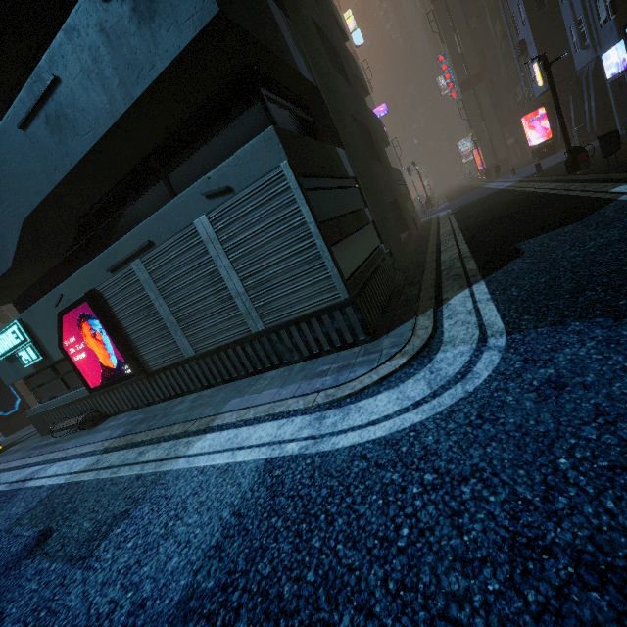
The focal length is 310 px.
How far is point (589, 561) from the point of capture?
1450 millimetres

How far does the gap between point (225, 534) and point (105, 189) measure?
7862mm

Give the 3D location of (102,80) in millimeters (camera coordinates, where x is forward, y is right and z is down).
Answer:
(5039, -3393, -3740)

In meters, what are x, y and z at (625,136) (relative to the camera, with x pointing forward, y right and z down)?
(13.95, 13.88, -7.87)

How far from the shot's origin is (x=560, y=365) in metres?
2.70

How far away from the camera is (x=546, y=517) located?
5.56 feet

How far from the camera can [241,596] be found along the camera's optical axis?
207 cm

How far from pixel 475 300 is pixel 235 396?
4.29m

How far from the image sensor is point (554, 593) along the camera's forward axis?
141cm

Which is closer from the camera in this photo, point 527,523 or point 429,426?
point 527,523

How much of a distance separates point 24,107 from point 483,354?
28.5 feet

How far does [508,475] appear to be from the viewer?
201 centimetres

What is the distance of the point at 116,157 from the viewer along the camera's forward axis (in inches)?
246

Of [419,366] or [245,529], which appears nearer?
[245,529]

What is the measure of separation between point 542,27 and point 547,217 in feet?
64.9

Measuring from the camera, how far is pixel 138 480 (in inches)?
171

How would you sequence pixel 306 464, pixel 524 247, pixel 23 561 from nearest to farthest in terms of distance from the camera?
pixel 306 464 < pixel 23 561 < pixel 524 247

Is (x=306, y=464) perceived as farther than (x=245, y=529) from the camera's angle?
Yes

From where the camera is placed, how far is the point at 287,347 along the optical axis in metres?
5.63

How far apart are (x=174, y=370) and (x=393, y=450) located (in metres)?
5.68

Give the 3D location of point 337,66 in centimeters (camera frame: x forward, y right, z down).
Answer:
(1235, 95, -975)

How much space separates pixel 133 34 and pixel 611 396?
7061 millimetres

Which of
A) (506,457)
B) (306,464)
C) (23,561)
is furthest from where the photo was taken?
(23,561)
